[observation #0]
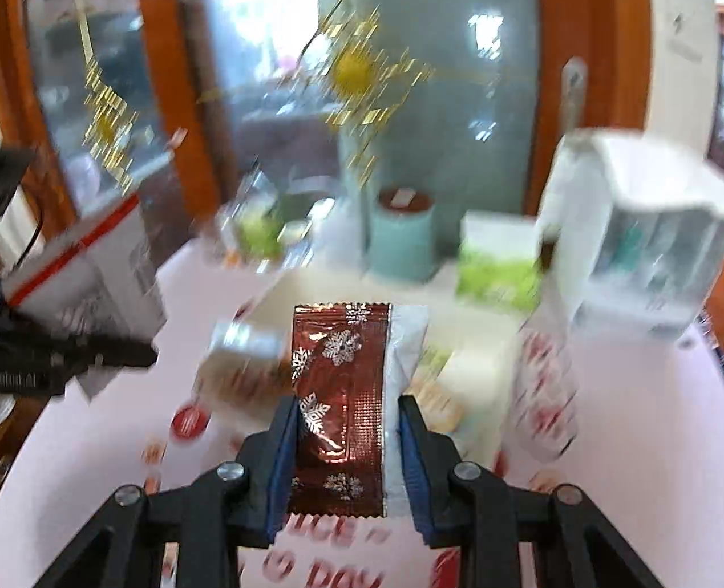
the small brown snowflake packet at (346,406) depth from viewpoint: 11.1 cm
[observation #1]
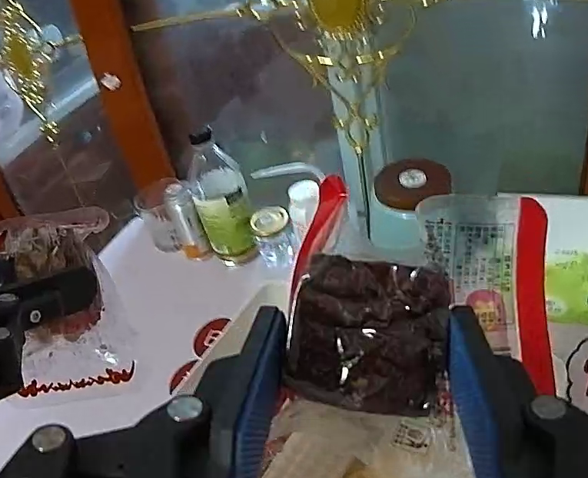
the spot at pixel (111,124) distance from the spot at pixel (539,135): 60.9 cm
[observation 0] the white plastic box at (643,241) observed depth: 33.7 cm
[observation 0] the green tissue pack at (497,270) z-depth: 48.3 cm
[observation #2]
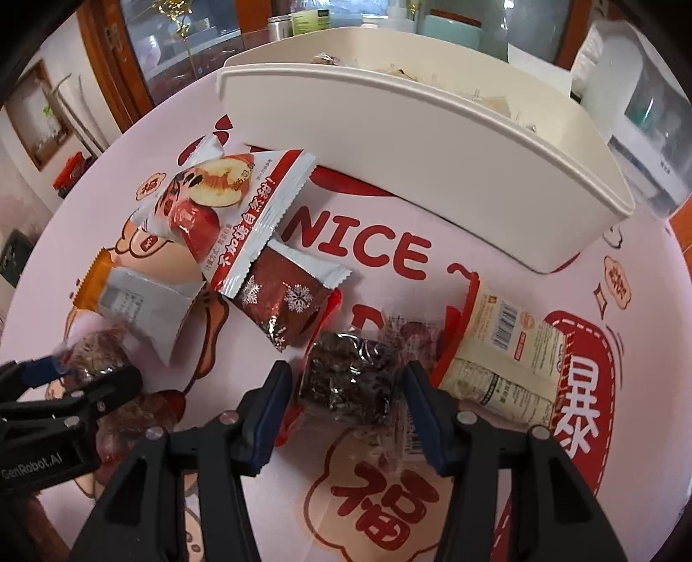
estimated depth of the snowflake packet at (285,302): 12.3 cm
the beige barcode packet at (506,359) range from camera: 11.2 cm
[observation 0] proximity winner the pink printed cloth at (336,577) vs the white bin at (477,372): The pink printed cloth
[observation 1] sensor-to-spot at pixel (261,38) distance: 53.1 cm
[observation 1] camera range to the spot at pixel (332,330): 11.6 cm
